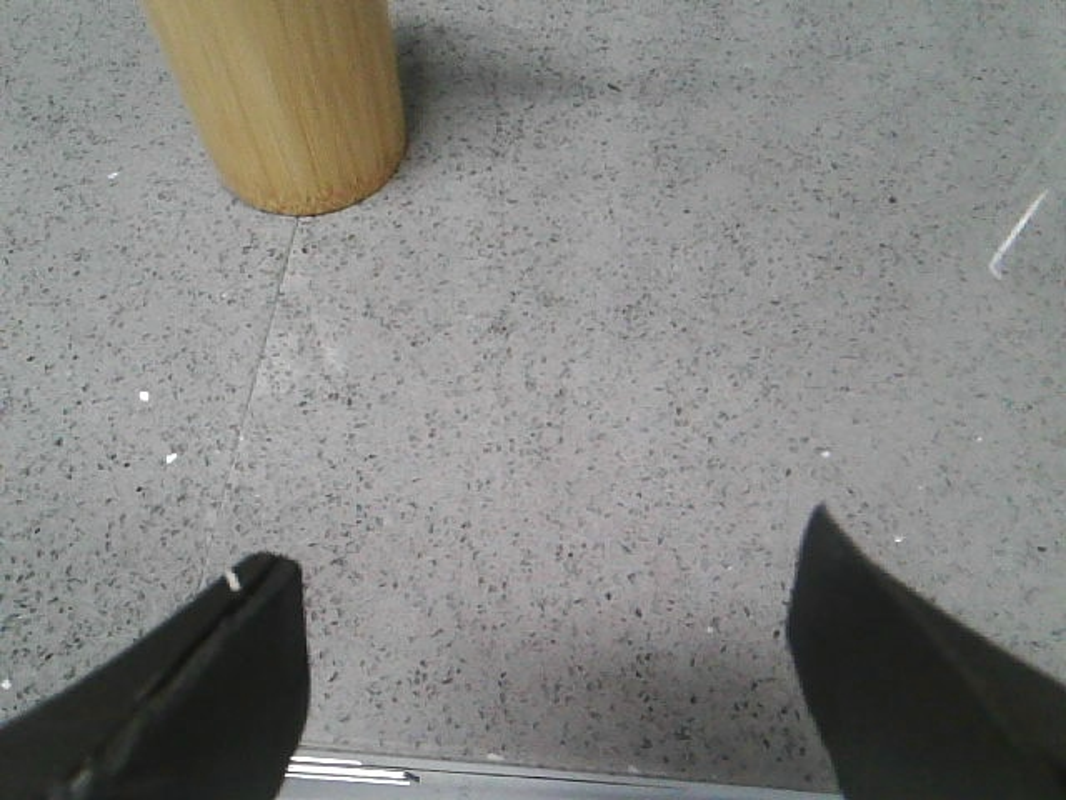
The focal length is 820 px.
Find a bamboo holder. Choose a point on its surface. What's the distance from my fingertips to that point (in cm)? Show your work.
Where the fingertips would meet: pixel (548, 605), depth ≈ 11.7 cm
Bamboo holder: pixel (283, 90), depth ≈ 27.5 cm
Forward = object depth - fingertip depth = 27.5 - 11.7 = 15.8 cm
Right of the fingertips ≈ -8.4 cm
Down from the fingertips ≈ -12.8 cm
Distance = sqrt(forward^2 + right^2 + down^2) = sqrt(15.8^2 + (-8.4)^2 + (-12.8)^2) = 22.0 cm
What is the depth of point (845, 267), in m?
0.318
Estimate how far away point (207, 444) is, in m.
0.281
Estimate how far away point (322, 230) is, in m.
0.325
